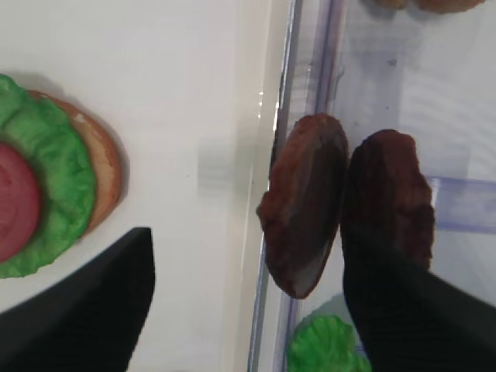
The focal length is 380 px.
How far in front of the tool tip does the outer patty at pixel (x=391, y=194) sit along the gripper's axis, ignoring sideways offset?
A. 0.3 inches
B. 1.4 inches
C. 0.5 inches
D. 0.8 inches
B. 1.4 inches
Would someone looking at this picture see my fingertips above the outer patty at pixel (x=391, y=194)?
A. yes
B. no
B. no
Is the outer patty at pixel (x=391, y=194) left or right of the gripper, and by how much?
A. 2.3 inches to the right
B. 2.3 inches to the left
A. 2.3 inches to the right
